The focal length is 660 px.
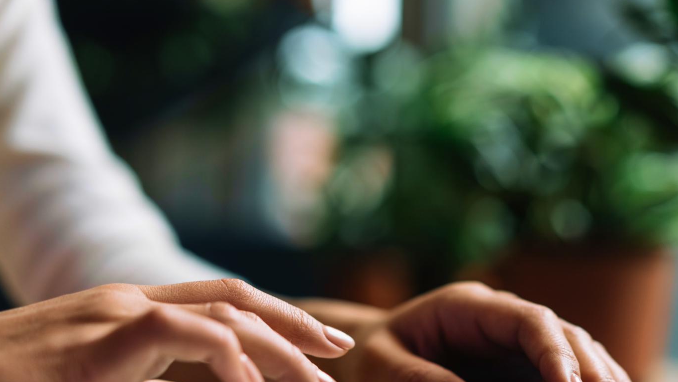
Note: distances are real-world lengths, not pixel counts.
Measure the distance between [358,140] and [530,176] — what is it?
60cm

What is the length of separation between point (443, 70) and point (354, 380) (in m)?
1.02

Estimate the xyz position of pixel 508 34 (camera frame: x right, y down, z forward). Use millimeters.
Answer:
(380, -352, 1477)

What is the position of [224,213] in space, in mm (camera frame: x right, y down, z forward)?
(-332, 65, 1931)

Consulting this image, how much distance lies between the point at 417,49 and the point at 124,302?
1838mm

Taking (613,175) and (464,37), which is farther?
(464,37)

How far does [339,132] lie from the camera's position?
5.23ft

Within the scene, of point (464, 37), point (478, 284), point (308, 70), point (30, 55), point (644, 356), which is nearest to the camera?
point (478, 284)

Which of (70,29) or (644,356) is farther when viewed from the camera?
(70,29)

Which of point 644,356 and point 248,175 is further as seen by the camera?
point 248,175

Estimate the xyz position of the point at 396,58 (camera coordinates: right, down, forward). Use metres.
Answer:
(0.15, -0.35, 1.76)

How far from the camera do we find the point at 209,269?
2.04 ft

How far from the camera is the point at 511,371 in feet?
1.33

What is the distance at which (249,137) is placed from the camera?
77.1 inches

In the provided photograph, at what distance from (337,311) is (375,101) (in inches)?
42.8

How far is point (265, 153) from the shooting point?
2.00 metres

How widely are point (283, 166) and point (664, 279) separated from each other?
130cm

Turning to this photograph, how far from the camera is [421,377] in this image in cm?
36

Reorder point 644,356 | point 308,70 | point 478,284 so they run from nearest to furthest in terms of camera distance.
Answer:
1. point 478,284
2. point 644,356
3. point 308,70

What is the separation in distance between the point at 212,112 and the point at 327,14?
50 centimetres

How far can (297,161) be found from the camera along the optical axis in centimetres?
203

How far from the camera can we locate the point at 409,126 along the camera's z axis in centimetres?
136

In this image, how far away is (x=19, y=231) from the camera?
2.21 ft
